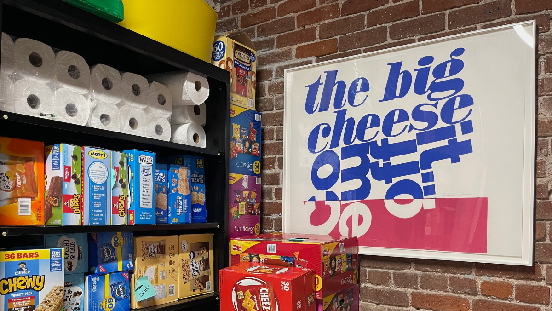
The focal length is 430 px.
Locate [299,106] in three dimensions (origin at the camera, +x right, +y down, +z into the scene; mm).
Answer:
(121, -253, 2252)

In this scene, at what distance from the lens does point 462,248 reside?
5.79ft

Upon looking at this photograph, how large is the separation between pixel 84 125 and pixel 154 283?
0.69 meters

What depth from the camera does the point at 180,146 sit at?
1829 mm

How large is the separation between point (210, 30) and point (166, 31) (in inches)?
11.7

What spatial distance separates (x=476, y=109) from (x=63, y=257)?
1650mm

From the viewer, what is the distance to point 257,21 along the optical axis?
2482 mm

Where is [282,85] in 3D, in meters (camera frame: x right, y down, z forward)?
(0.04, -0.38, 2.34)

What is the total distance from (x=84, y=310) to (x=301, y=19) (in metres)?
1.72

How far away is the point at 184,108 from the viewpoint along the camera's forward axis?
200 cm

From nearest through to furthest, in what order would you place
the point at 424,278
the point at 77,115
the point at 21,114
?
the point at 21,114, the point at 77,115, the point at 424,278

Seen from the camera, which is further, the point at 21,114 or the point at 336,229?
the point at 336,229

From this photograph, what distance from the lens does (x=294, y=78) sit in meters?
2.28

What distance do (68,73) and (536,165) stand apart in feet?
5.81

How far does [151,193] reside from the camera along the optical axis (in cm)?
172

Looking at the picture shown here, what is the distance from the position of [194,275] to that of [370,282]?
806 millimetres

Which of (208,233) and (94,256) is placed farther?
(208,233)

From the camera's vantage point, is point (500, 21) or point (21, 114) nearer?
point (21, 114)

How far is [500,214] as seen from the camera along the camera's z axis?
5.56ft

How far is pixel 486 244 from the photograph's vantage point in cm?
171

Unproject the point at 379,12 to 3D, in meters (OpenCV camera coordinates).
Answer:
(0.50, -0.69, 2.07)

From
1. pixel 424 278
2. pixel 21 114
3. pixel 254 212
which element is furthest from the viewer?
pixel 254 212

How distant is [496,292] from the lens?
1.71 m
